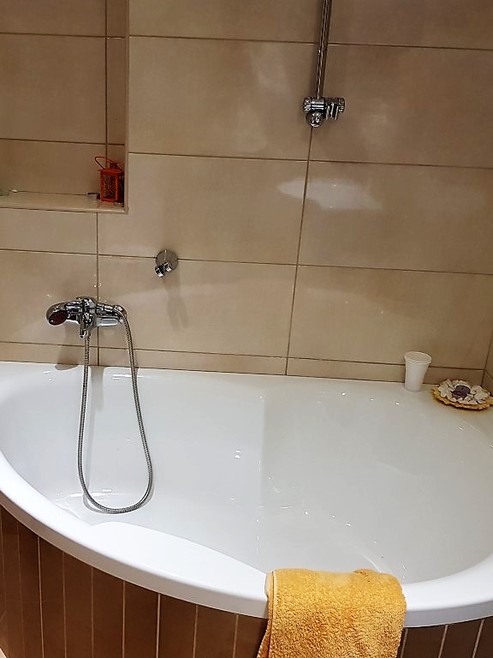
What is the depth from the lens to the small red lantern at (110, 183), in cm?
201.4
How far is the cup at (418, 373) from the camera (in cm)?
200.1
